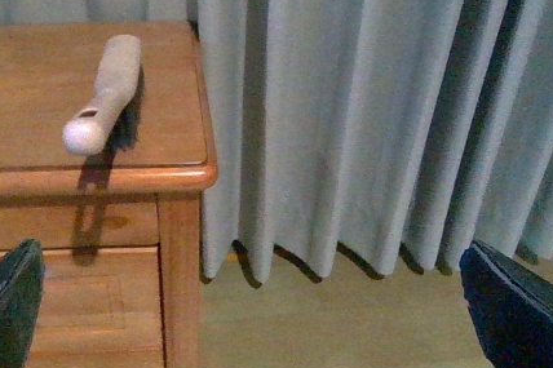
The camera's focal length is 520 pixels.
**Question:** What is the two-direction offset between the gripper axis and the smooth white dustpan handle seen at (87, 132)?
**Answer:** 8.8 cm to the left, then 9.5 cm down

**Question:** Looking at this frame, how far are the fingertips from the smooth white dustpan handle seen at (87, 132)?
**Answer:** ~26.0 cm

